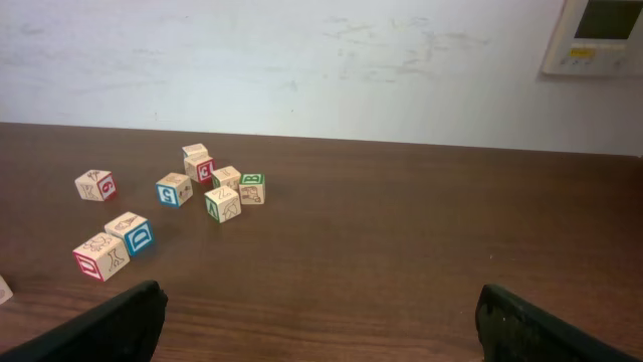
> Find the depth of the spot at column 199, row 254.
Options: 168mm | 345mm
345mm
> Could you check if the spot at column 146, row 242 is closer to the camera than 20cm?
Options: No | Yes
No
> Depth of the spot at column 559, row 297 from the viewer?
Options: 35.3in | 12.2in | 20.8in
12.2in
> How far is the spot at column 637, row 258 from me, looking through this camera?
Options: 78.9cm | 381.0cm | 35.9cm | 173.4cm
35.9cm
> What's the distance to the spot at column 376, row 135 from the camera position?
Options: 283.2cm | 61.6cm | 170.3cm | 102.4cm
61.6cm
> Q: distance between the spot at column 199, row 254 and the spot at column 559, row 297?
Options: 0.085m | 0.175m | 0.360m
0.360m
